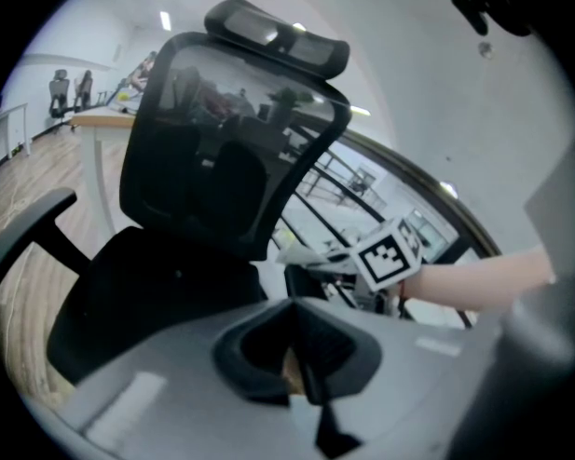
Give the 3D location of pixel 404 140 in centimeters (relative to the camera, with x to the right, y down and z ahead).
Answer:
(247.9, -191.8, 211.7)

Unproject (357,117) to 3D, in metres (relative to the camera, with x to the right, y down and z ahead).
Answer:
(2.047, -3.329, 3.198)

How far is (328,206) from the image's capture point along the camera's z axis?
298.5cm

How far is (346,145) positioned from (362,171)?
165.97 inches

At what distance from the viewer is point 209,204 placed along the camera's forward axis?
315mm

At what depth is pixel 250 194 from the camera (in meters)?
0.324

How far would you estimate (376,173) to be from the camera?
3865 millimetres

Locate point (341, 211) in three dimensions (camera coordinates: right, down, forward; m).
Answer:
(1.279, -0.432, 3.161)

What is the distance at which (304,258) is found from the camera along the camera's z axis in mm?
275

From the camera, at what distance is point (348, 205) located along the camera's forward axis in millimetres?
3181

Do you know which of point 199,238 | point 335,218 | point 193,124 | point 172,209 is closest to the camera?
point 193,124

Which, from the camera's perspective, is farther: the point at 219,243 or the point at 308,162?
the point at 219,243

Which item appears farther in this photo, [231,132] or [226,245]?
[226,245]

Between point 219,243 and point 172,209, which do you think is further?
point 219,243

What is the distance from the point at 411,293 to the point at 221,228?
0.427m

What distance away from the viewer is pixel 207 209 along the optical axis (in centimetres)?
32.0

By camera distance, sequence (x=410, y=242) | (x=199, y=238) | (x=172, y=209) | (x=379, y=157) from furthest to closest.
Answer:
(x=379, y=157), (x=199, y=238), (x=172, y=209), (x=410, y=242)

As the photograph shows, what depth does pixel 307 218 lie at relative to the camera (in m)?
2.493

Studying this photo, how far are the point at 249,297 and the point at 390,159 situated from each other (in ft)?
2.121

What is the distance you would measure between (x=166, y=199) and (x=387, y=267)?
1.510ft

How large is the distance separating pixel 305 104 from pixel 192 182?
317 millimetres

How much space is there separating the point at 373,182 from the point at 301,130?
184.95 inches

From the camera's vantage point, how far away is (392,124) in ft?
6.133
